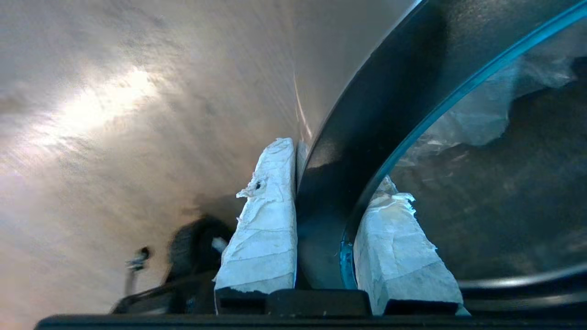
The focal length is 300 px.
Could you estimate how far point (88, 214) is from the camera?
666 millimetres

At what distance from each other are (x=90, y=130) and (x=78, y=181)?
14.8 cm

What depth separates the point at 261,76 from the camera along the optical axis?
441 millimetres

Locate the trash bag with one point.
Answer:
(482, 115)

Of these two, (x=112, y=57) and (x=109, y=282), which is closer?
(x=112, y=57)

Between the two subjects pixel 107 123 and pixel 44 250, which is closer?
pixel 107 123

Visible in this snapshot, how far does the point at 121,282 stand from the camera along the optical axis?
33.82 inches

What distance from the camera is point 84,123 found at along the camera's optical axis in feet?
1.693

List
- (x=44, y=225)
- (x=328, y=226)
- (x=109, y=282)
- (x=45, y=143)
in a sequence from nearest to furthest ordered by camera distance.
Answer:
(x=328, y=226) → (x=45, y=143) → (x=44, y=225) → (x=109, y=282)

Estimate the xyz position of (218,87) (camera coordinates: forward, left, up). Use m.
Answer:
(0.457, 0.119, 0.123)

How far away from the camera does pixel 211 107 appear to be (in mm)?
479

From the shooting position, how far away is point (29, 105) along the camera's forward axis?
0.502m

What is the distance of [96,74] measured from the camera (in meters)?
0.459

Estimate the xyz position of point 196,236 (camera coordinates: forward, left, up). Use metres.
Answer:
(0.561, 0.186, -0.132)

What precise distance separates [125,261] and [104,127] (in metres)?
0.430

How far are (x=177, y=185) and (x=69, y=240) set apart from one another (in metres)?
0.392

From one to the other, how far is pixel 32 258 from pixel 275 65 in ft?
2.832

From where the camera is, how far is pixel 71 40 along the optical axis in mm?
430
